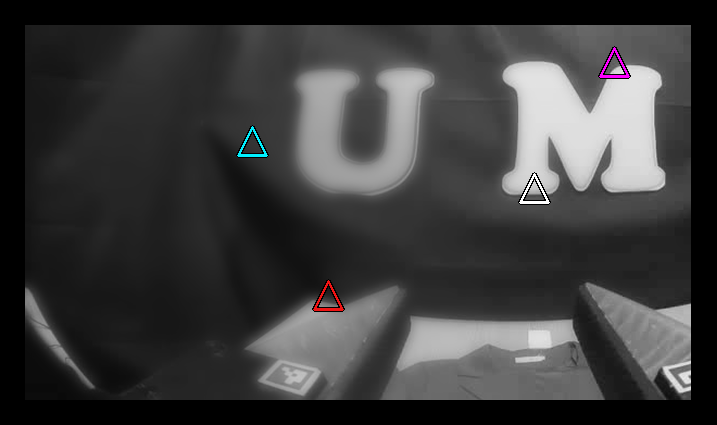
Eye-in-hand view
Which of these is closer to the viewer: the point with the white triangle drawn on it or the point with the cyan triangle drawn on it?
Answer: The point with the white triangle drawn on it
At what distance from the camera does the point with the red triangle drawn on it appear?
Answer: Approx. 90.8 centimetres
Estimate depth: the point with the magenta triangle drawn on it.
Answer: Approx. 50.5 centimetres
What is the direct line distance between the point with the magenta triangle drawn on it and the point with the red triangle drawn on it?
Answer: Approx. 93.6 centimetres
